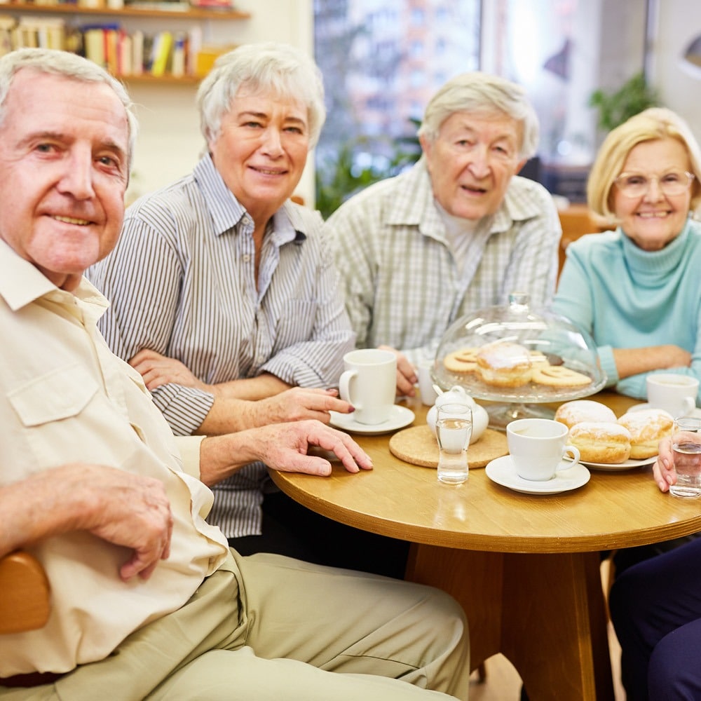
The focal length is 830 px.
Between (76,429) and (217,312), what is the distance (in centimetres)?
76

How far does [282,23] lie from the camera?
497 centimetres

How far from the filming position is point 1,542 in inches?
35.4

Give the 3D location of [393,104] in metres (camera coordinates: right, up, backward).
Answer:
(0.31, 1.78, -5.97)

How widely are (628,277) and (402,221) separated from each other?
25.0 inches

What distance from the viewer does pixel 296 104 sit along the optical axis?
190cm

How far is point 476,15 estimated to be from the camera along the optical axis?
6043 millimetres

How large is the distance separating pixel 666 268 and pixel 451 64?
447cm

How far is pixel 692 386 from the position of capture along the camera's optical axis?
1592 millimetres

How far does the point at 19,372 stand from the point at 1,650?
0.33m

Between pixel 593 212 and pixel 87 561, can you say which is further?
pixel 593 212

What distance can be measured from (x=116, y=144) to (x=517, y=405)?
96 centimetres

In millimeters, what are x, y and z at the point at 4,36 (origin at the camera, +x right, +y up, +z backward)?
(-1856, 1687, -4434)

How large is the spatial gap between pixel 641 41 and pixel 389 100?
2079 mm

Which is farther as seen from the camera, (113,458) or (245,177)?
(245,177)

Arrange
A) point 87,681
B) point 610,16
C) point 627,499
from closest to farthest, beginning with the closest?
1. point 87,681
2. point 627,499
3. point 610,16

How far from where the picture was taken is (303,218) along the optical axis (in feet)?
6.72

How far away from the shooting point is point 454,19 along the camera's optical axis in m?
6.00

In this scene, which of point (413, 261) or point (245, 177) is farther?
point (413, 261)

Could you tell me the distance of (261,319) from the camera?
188 centimetres

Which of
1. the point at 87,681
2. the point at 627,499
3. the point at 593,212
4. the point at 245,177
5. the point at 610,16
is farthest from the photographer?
the point at 610,16

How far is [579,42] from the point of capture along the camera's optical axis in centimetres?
626

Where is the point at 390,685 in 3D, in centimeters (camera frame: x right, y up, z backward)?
(6, -47, -117)
